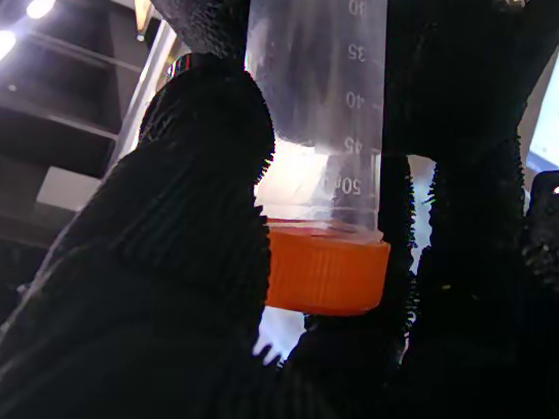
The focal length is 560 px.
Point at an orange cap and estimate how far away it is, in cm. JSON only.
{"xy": [327, 266], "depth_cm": 11.5}
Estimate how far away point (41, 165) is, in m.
4.03
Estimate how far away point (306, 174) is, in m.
0.13
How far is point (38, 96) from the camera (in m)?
4.04
